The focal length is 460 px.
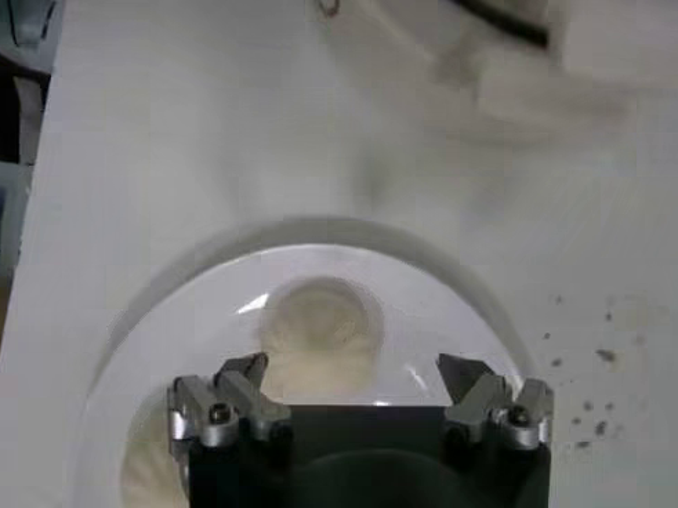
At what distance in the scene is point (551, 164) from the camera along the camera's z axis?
37.2 centimetres

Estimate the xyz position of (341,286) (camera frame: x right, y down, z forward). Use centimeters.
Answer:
(0.2, 2.3, 32.2)

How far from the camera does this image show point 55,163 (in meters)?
0.325

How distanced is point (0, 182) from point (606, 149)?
0.935 m

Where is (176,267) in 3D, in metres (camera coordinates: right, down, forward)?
(-0.117, 0.010, 0.327)

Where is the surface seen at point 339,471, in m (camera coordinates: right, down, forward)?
(0.000, 0.063, 0.131)

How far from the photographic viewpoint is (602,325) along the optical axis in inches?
14.28

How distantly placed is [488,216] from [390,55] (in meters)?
0.142

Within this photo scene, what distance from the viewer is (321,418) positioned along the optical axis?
6.29 inches

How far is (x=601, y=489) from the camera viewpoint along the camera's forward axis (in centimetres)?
35.3

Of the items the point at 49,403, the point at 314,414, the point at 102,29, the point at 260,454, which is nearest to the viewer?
the point at 260,454

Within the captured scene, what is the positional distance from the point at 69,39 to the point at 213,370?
26.6cm

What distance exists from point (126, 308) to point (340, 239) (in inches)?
6.34

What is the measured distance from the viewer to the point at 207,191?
1.101 ft

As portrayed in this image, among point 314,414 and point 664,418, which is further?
point 664,418

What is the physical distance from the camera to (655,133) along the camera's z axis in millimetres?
387

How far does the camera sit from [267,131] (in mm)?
345

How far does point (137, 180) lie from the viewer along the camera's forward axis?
33.0cm

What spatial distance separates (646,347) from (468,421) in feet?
0.975

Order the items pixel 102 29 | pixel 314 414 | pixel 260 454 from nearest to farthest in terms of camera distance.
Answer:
pixel 260 454 → pixel 314 414 → pixel 102 29

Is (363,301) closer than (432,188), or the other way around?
(363,301)

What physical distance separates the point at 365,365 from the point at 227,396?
17.3 centimetres

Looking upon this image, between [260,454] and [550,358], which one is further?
[550,358]
